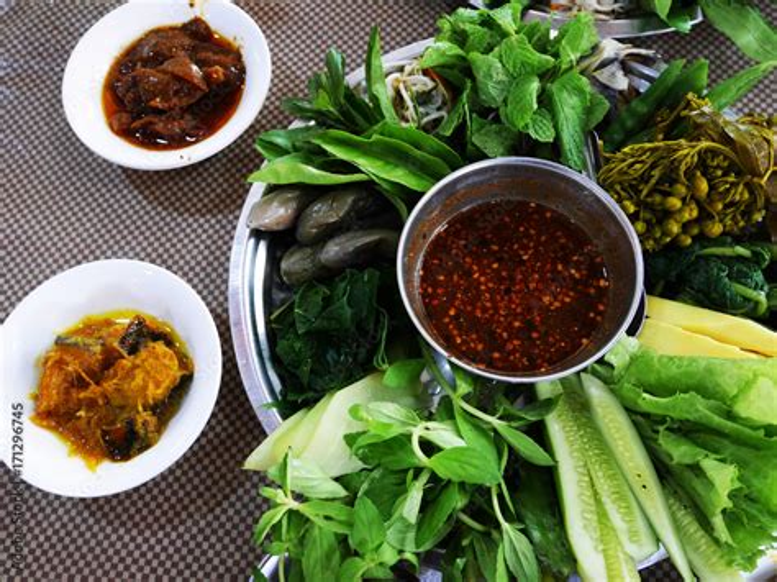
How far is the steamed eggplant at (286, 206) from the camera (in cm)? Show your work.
Endpoints: (247, 225), (317, 190)
True size ≈ 4.2 cm
Size in the image = √((317 - 247)² + (225 - 190)²) = 78 px
Focal length ≈ 690 px
Depth = focal length · true size / size in the image = 690 · 4.2 / 78 = 37.2 cm
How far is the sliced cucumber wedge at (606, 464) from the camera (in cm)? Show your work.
Endpoints: (561, 385), (647, 559)
True size ≈ 8.5 cm
Size in the image = √((647 - 561)² + (559 - 385)²) = 194 px
Depth = focal length · true size / size in the image = 690 · 8.5 / 194 = 30.2 cm
